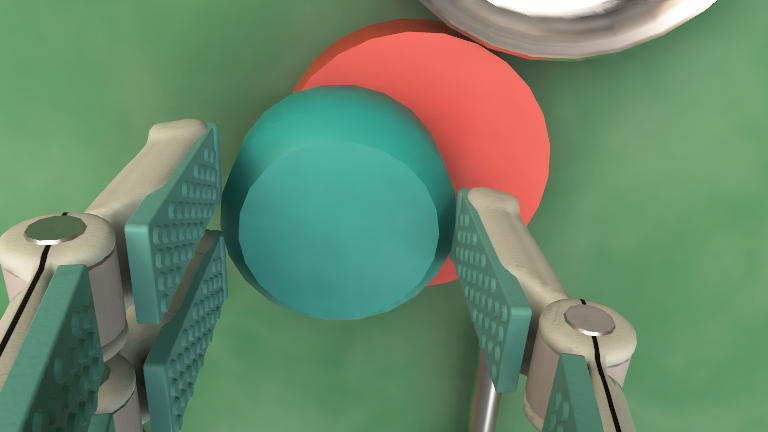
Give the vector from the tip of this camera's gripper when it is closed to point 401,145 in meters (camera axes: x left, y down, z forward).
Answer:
(-0.013, -0.023, 0.002)

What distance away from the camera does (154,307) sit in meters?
0.10

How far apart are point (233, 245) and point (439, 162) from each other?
50mm

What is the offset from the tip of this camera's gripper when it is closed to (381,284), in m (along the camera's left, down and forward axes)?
(-0.009, 0.007, 0.014)

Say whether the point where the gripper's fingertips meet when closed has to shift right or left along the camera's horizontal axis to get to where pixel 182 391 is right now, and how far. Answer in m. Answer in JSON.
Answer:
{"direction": "left", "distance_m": 0.027}

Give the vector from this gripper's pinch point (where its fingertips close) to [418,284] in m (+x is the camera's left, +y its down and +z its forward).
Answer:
(-0.017, 0.007, 0.015)

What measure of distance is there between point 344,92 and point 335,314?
0.169 ft

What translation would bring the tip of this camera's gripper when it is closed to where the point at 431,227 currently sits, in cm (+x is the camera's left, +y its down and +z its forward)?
(-2.0, -0.6, 0.8)

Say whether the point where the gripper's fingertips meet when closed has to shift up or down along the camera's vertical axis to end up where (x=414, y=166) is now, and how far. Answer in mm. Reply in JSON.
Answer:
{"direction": "up", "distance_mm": 19}

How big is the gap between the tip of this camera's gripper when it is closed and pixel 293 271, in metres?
0.02

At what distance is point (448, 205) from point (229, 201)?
4.8 centimetres

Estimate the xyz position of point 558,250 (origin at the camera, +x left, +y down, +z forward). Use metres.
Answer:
(-0.054, 0.011, 0.196)

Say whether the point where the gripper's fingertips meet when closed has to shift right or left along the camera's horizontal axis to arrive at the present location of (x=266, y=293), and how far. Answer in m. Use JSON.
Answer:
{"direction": "left", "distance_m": 0.018}

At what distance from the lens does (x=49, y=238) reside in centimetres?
8.6

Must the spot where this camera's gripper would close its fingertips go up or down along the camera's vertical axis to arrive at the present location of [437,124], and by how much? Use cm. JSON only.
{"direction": "up", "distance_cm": 3.1}

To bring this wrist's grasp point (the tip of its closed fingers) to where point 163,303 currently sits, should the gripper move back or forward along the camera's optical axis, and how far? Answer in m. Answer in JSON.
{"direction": "back", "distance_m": 0.031}

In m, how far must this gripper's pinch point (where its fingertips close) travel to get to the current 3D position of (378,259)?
0.01

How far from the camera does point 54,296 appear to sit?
7.7 centimetres

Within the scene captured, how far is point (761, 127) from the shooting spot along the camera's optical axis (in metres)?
0.18

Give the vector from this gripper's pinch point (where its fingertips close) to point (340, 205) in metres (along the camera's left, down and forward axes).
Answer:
(0.000, -0.011, 0.005)
